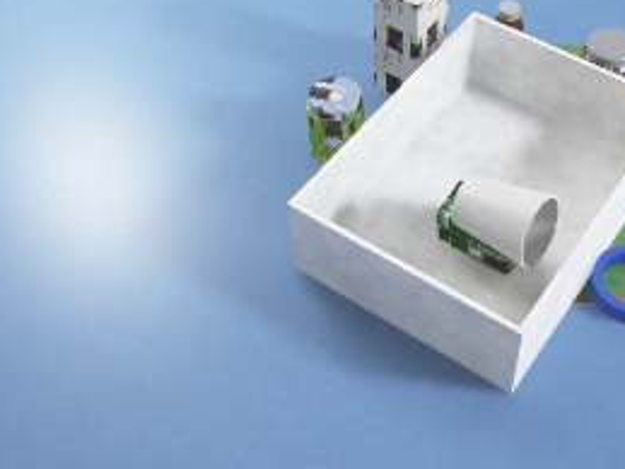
is the camera less than 2 m away from the jar at pixel column 334, row 114
A) Yes
B) No
Answer:
A) Yes
What's the z-distance of the spot at pixel column 346, row 175 from the camera?
A) 1.23 m
B) 1.97 m
Answer:
A) 1.23 m
I need to know: is the spot at pixel column 293, row 49 over 3 m from the camera?
A) No
B) Yes
Answer:
A) No
Can you tell how far the spot at pixel column 324, row 25 is from the camera?
A) 1.51 m
B) 0.77 m
Answer:
A) 1.51 m
Say which is more distant from the camera: the box at pixel column 406, row 22 or the cup at pixel column 507, row 218.
A) the cup
B) the box
Answer:
B) the box
